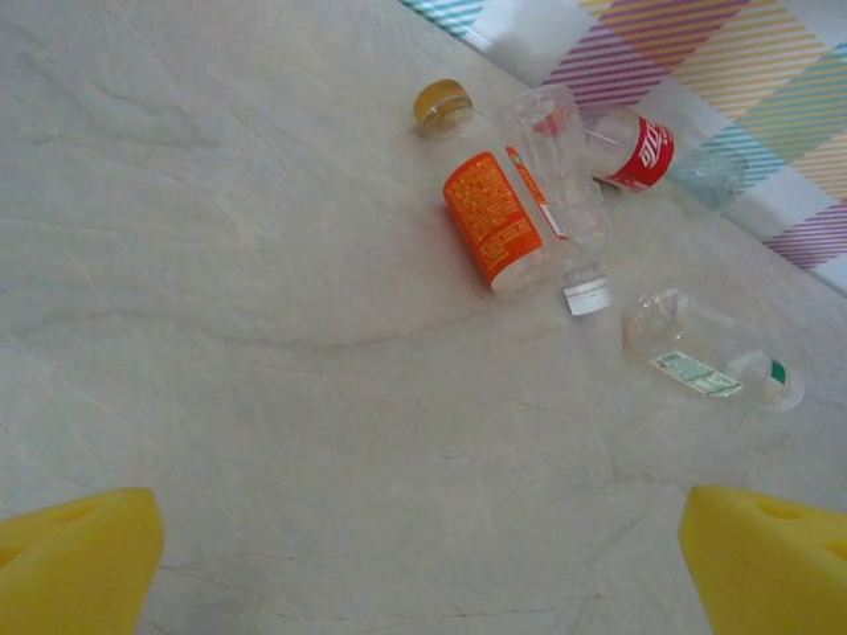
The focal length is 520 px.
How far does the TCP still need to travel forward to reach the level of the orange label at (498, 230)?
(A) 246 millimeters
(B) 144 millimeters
(A) 246 millimeters
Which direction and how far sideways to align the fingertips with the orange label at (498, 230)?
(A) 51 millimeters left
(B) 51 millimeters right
(B) 51 millimeters right
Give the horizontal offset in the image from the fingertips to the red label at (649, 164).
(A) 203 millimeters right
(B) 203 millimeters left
(A) 203 millimeters right
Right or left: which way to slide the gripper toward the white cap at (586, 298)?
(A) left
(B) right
(B) right
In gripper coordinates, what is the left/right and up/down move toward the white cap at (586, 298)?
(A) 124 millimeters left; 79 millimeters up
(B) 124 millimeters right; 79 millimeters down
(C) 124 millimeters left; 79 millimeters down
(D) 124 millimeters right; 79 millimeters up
(B) 124 millimeters right; 79 millimeters down
